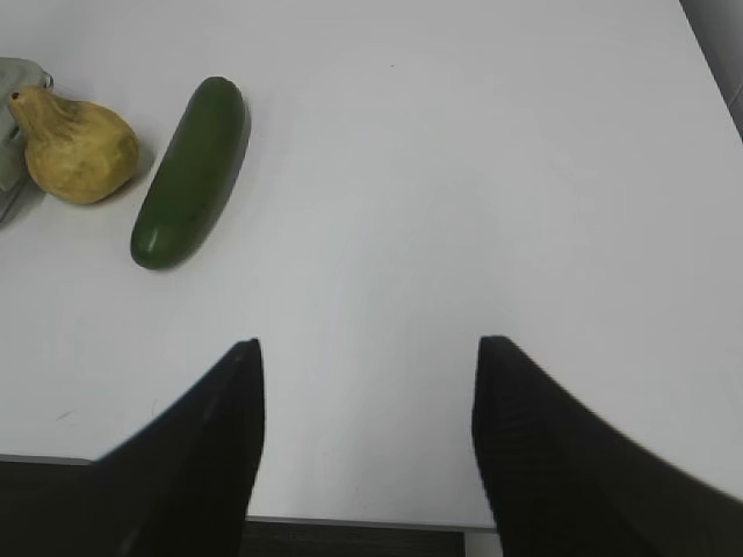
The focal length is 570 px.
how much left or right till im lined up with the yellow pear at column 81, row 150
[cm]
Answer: left 19.2
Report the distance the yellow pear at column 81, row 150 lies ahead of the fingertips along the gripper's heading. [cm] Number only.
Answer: 29.7
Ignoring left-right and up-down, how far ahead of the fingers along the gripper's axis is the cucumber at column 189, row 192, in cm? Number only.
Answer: 28.4
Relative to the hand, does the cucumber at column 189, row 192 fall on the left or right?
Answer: left
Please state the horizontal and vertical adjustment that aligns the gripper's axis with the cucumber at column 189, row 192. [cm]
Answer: left 11.9 and down 5.0
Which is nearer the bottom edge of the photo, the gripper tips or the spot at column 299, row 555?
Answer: the spot at column 299, row 555
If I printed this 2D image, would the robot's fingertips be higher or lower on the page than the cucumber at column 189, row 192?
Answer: lower
